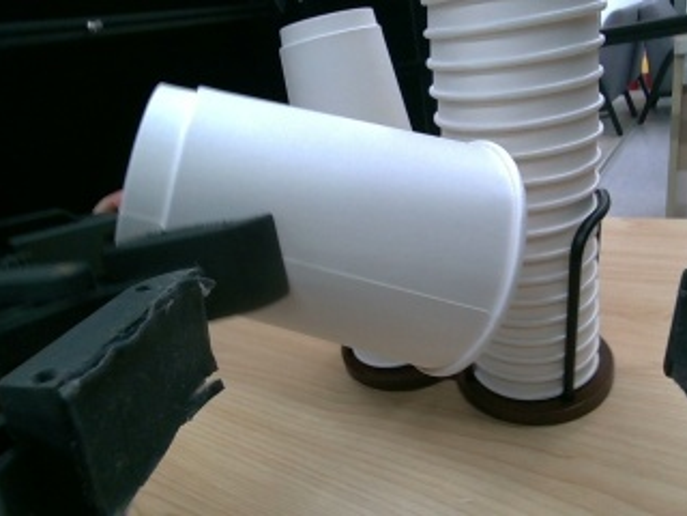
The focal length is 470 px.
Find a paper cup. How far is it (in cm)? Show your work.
Pixel: (400, 241)
Edge pixels: (129, 175), (517, 272)
Size in pixels = √((517 − 129)² + (272 − 175)²) = 400 px
Real size ≈ 11.1 cm
Depth = focal length × real size / size in pixels = 470 × 11.1 / 400 = 13.0 cm
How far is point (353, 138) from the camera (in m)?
0.14
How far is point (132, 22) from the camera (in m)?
1.05
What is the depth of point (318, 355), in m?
0.40
